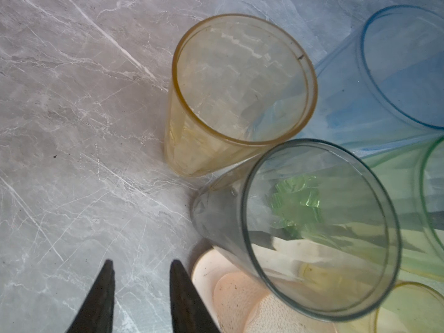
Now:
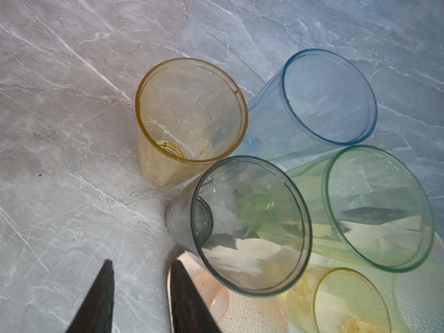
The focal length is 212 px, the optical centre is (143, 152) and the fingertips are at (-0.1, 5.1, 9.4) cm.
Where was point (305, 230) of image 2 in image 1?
[390, 237]
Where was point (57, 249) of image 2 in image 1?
[72, 237]
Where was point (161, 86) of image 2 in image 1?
[201, 51]
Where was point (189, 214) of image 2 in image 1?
[236, 206]
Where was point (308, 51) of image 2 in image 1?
[394, 9]
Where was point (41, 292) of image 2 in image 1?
[54, 281]
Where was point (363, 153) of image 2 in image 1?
out of view
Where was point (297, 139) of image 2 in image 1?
[373, 122]
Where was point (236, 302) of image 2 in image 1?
[270, 308]
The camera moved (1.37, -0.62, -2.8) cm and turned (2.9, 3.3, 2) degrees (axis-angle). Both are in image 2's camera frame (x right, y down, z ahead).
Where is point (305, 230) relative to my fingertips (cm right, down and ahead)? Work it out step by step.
Same point in image 1: (390, 237)
Lens distortion: small
Corrected for the turn = (390, 237) rotated by (-2.9, -3.3, -2) degrees = (370, 236)
Parallax in x = 370 - 305 = 65 px
Pixels from centre = 370 - 143 = 227 px
Depth = (focal length * move right - pixels from centre * move ahead) / parallax = (212 * 1.37 - 227 * (-2.8)) / 65 = (290.44 - (-635.6)) / 65 = 926.04 / 65 = 14.2 cm
Right of the camera: about 10.9 cm
Down from the camera: about 4.9 cm
From the fingertips = (right, down, depth) - fingertips = (10.9, 4.9, 14.2) - (-0.1, 5.1, 9.4) = (11.0, -0.2, 4.8) cm
Would closing now pinch that exact spot? no
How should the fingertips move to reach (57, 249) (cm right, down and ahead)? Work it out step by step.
Same point in image 1: (72, 237)
Lens distortion: small
Corrected for the turn = (72, 237) rotated by (-2.9, -3.3, -2) degrees = (60, 254)
Parallax in y = 254 - 249 = 5 px, too small to triangulate
Estimated depth: about 24.9 cm
Right of the camera: about -10.1 cm
Down from the camera: about 10.7 cm
From the fingertips = (right, down, depth) - fingertips = (-10.1, 10.7, 24.9) - (-0.1, 5.1, 9.4) = (-10.0, 5.6, 15.5) cm
Would closing now pinch that exact spot? no
